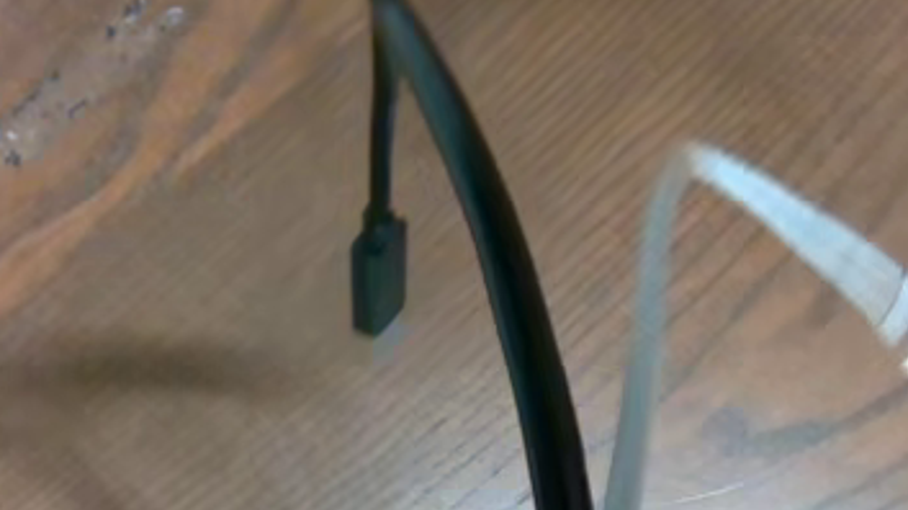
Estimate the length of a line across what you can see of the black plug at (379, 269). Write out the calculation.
Actual size ~ 4.0 cm
Endpoints: (379, 220), (379, 333)
Size in pixels = 333 - 220 = 113 px
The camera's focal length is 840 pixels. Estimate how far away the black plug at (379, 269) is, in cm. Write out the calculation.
Distance from the camera = focal length * actual size / size in pixels = 840 * 4.0 / 113 = 29.7 cm
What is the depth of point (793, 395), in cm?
30.3
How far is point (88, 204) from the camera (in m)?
0.288
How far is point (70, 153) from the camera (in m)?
0.286
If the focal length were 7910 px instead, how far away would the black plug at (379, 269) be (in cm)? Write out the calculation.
Distance from the camera = focal length * actual size / size in pixels = 7910 * 4.0 / 113 = 280.0 cm
